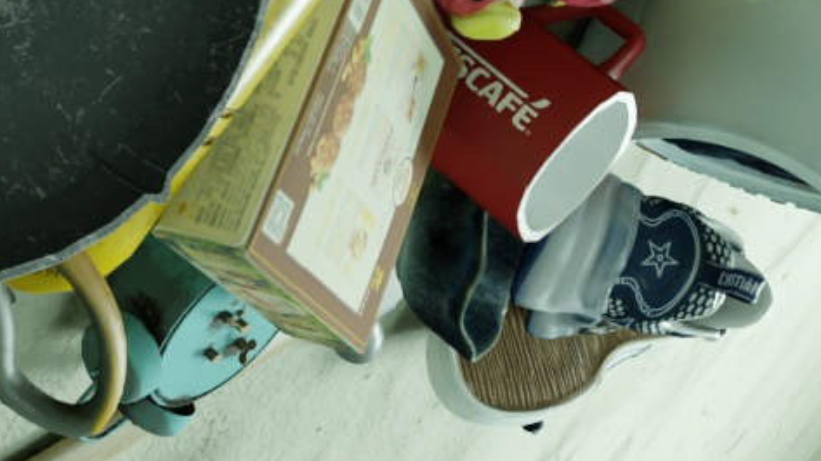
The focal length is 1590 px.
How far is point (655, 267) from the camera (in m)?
0.856
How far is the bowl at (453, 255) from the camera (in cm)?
82.9
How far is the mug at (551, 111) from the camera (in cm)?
76.7
